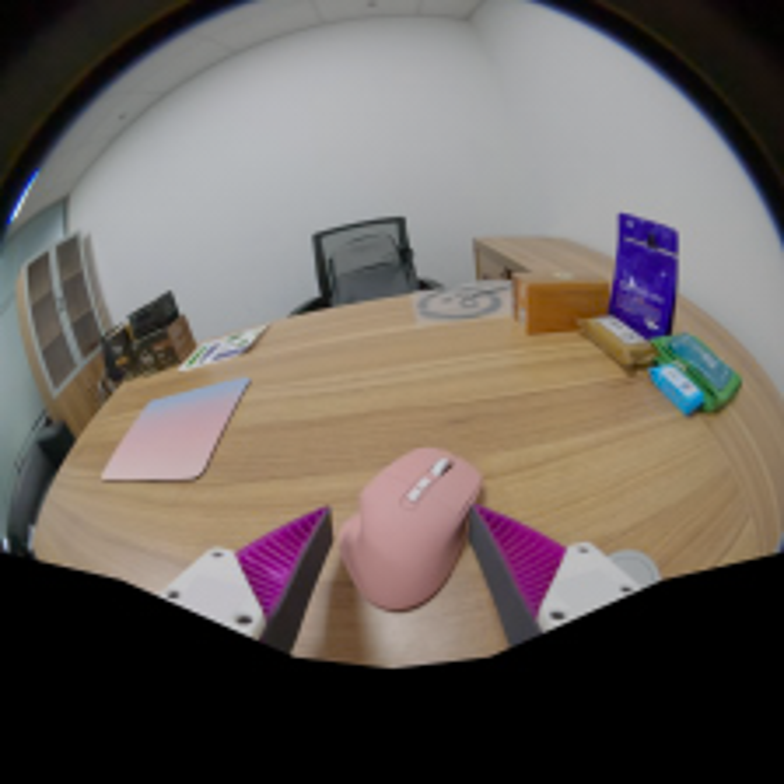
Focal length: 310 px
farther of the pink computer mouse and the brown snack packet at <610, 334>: brown snack packet
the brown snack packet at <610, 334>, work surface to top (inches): 1.3
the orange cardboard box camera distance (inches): 14.8
